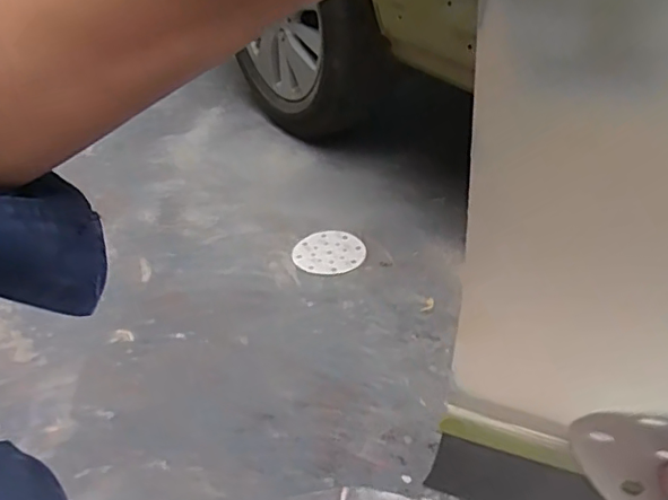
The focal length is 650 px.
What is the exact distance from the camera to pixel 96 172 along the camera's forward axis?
1.542 metres

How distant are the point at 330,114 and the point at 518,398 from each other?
4.432 ft

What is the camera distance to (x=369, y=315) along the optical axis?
1149 millimetres

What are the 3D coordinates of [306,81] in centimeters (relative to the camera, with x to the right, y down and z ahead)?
(-6.7, -40.9, 158.1)

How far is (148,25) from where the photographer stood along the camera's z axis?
20.1 centimetres

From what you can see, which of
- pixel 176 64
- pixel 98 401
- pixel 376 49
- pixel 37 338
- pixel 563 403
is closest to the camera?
pixel 176 64

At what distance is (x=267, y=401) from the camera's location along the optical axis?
3.304ft

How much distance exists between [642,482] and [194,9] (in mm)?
295

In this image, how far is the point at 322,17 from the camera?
1.412 m

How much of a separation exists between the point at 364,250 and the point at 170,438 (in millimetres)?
536

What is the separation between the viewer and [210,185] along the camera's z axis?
4.936 ft

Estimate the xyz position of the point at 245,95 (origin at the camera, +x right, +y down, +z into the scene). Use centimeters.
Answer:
(-26.0, -45.4, 190.6)

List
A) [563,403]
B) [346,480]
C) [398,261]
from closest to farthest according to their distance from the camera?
[563,403]
[346,480]
[398,261]

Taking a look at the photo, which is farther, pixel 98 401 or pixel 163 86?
pixel 98 401

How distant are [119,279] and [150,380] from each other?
0.920 ft

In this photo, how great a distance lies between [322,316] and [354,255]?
0.599 ft

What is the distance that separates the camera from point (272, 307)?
46.85 inches

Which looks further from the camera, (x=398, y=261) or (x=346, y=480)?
(x=398, y=261)

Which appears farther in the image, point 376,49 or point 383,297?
point 376,49

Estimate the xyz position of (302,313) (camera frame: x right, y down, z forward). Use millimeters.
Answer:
(-58, 114, 1169)

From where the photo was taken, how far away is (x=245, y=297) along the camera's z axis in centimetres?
122.1

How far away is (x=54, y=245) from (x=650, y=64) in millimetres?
225

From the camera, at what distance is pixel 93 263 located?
0.929 ft
